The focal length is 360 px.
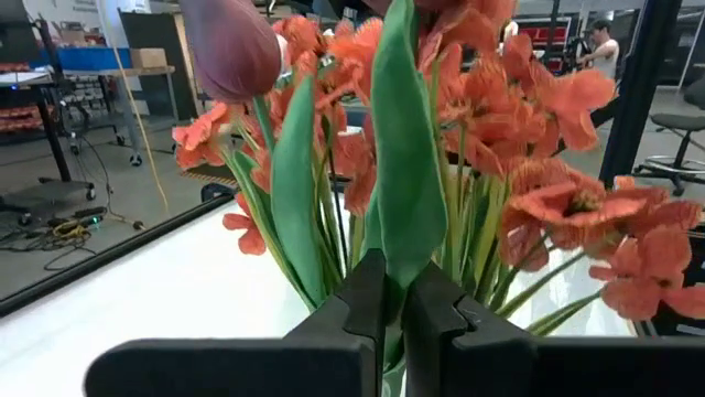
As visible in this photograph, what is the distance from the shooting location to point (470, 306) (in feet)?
0.227

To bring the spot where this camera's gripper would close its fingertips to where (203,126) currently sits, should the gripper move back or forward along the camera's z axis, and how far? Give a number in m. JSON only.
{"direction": "forward", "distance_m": 0.062}

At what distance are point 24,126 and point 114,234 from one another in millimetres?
3110

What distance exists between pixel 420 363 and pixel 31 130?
583.9cm

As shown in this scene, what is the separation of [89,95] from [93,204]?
7.432 feet

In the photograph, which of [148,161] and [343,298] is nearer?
[343,298]

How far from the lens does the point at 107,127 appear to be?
461.4 centimetres

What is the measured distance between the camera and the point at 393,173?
0.281ft

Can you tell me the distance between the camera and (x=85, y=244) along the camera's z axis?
2291 millimetres

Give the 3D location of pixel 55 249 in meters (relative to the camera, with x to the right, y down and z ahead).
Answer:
(-1.901, 0.303, 2.234)

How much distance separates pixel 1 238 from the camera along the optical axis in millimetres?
2328

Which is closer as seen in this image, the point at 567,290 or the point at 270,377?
the point at 270,377

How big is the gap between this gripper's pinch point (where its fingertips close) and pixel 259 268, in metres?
0.470

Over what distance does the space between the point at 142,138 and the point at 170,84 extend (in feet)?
2.762

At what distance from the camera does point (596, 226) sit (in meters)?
0.115

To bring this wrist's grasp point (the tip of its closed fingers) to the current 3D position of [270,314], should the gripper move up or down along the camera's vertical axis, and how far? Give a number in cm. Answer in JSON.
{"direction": "down", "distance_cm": 12.3}

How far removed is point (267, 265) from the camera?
55.4 centimetres

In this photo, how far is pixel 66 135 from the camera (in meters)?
2.994

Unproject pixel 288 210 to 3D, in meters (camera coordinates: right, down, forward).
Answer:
(-0.024, 0.003, 0.126)

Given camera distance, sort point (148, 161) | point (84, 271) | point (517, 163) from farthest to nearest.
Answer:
1. point (148, 161)
2. point (84, 271)
3. point (517, 163)

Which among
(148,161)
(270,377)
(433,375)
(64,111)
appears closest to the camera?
(270,377)

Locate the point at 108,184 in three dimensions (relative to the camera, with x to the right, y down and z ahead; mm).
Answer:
(-2235, -155, 3196)

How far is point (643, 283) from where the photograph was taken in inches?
4.78

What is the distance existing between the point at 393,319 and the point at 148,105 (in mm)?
4984

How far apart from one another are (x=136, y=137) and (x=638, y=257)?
4.625 metres

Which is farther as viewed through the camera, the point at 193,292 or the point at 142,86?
the point at 142,86

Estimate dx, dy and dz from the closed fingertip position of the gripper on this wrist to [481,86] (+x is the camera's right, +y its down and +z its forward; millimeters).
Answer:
(35, -60, 18)
